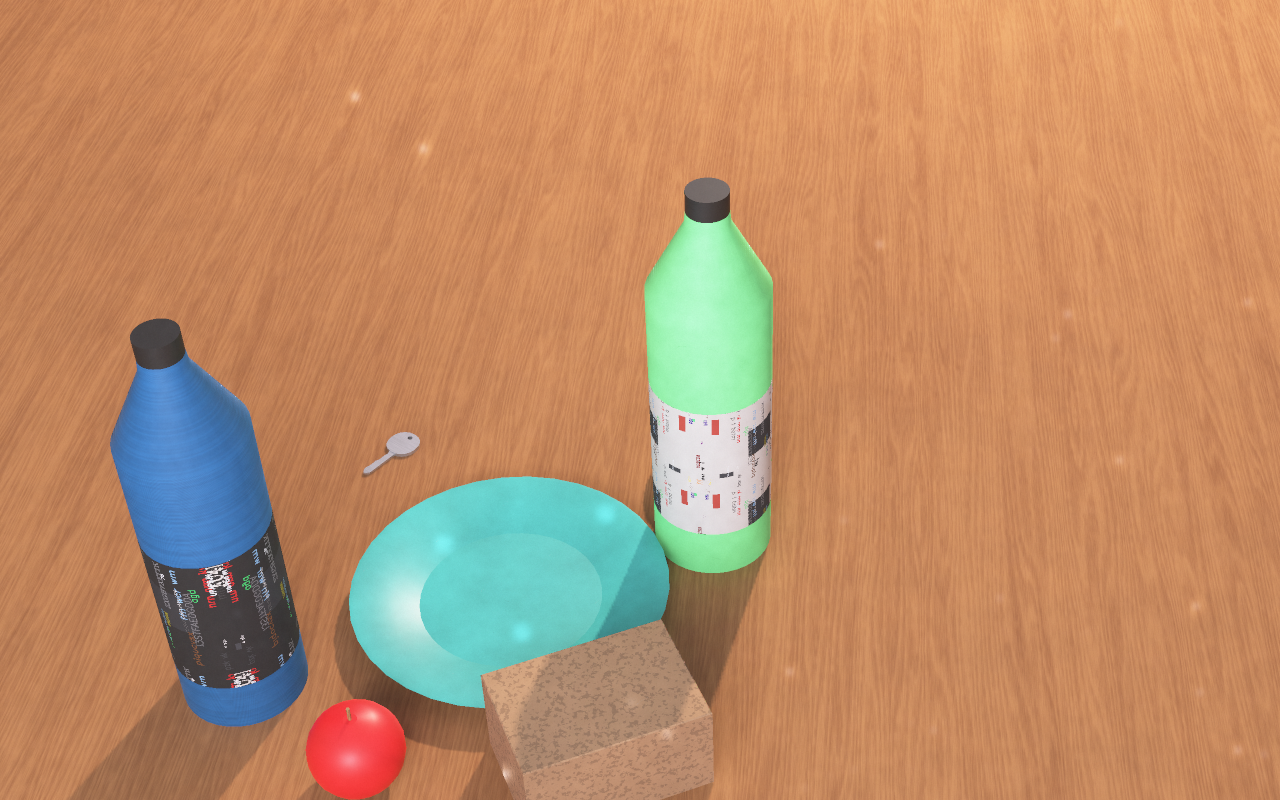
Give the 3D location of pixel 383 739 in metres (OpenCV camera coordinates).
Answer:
(-0.166, 0.220, 1.186)

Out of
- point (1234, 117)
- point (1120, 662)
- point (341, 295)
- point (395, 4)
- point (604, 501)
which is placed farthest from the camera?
point (395, 4)

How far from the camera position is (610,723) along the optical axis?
116.4cm

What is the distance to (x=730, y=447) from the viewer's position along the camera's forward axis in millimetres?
1284

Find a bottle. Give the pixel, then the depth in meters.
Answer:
(207, 534), 1.150 meters

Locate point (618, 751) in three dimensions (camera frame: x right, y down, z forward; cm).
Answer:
(-1.4, 22.2, 115.6)

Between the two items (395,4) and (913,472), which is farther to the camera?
(395,4)

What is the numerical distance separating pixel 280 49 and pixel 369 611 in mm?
883

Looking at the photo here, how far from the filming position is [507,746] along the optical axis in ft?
3.833

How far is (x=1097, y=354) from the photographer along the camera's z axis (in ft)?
5.057

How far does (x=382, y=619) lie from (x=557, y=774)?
9.14 inches

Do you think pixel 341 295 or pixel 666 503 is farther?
pixel 341 295

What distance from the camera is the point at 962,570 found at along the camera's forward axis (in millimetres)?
1354

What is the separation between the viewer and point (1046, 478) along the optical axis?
1427 millimetres

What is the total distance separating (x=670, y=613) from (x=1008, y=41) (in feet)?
2.953

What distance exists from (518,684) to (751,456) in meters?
0.240

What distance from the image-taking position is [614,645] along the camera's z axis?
47.85 inches

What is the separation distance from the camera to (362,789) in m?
1.185
